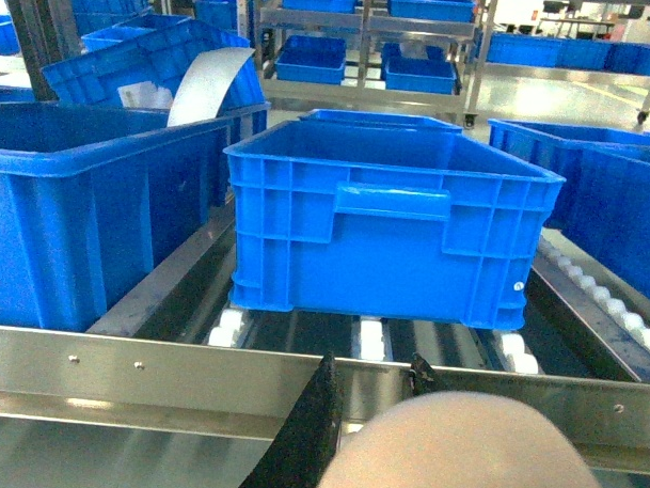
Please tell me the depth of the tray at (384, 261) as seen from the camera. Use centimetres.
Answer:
Approximately 42 centimetres.
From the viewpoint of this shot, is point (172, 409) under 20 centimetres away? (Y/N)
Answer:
N
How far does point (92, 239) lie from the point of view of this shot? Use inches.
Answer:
Looks like 15 inches.
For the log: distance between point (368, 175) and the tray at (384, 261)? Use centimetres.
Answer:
They're about 9 centimetres apart.
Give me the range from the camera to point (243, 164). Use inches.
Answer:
Somewhere near 15 inches.
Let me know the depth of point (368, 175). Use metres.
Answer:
0.38 metres, roughly.
